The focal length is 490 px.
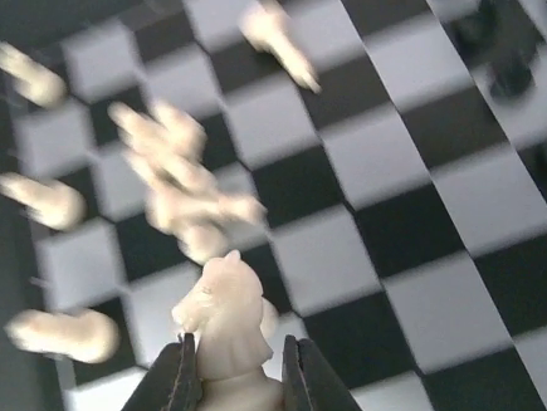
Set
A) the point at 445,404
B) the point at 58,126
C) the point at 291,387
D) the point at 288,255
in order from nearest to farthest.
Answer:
1. the point at 291,387
2. the point at 445,404
3. the point at 288,255
4. the point at 58,126

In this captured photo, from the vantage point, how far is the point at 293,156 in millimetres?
201

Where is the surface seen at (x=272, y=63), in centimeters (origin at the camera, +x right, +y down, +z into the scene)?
(-0.1, -6.2, 21.5)

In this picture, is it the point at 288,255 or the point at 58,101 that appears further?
the point at 58,101

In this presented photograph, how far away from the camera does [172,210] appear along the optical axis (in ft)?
0.607

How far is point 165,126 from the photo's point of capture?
19.5 cm

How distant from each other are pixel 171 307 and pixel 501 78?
15.3 cm

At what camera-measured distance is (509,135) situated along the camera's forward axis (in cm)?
19.1

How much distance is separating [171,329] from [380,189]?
3.80 inches

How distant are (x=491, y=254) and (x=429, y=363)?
4.4 cm

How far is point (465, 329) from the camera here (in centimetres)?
17.5

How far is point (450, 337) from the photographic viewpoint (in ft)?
0.573

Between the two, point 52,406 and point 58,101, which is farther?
point 58,101

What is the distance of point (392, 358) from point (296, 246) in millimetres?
52

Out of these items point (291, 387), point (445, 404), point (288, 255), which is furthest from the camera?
point (288, 255)

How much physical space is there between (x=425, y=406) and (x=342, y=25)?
0.503 feet

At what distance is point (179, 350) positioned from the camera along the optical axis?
0.085m

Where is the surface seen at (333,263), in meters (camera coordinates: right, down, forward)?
(0.022, 0.021, 0.187)

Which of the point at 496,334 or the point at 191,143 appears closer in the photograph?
the point at 496,334

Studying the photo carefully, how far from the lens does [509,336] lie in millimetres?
172

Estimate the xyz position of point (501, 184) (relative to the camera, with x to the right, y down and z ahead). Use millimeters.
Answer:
(82, -8, 187)

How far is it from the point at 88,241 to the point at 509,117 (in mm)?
174

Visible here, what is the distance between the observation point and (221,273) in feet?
0.297
